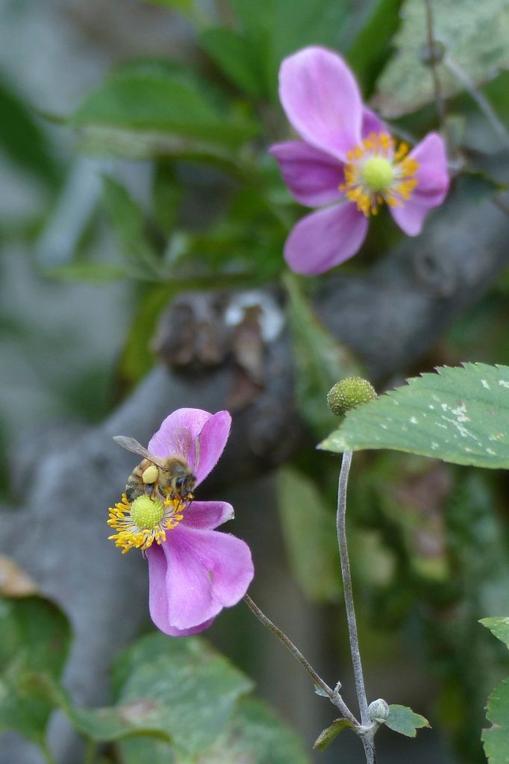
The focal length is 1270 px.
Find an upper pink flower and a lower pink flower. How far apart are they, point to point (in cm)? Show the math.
Upper pink flower: pixel (347, 163), depth ≈ 29.2 cm
Lower pink flower: pixel (187, 531), depth ≈ 23.0 cm
Difference in the image plane ≈ 8.4 cm
Depth difference = 29.2 - 23.0 = 6.2 cm
Distance = sqrt(difference in the image plane^2 + depth difference^2) = sqrt(8.4^2 + 6.2^2) = 10.4 cm
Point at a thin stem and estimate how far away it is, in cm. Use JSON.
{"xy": [348, 586], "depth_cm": 21.5}
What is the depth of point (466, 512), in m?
0.403
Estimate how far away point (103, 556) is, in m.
0.357
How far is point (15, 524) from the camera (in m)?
0.367
